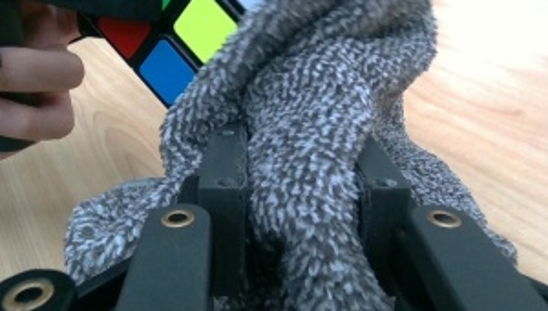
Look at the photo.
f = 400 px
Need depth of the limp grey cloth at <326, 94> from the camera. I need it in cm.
about 8.8 cm
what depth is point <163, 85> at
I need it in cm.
about 14.9 cm
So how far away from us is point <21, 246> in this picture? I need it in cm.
about 23.8 cm
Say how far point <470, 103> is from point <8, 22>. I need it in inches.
about 11.3 in
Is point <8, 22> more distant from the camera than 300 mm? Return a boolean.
false
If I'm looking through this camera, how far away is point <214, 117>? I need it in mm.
about 99 mm
